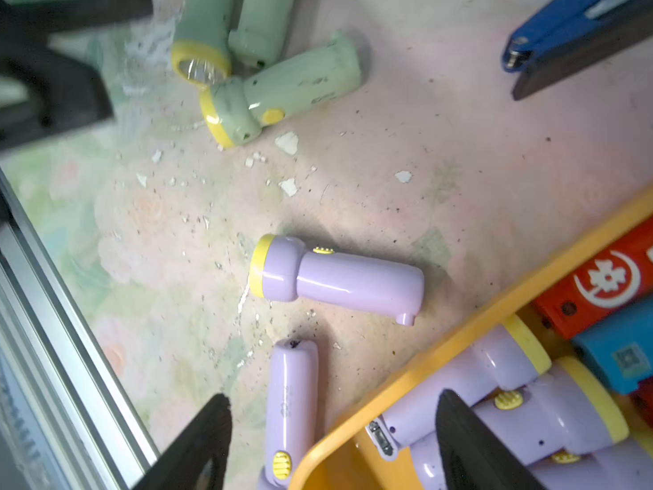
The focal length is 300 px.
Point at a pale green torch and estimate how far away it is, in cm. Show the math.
Pixel: (242, 105)
Edges: (207, 123), (358, 60)
Span in pixels = √((358 − 207)² + (123 − 60)²) = 164 px
Real span ≈ 12.0 cm
Depth = focal length × real span ÷ span in pixels = 300 × 12.0 ÷ 164 = 22.0 cm
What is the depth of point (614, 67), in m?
0.221
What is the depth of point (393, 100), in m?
0.245
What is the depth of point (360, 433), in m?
0.234
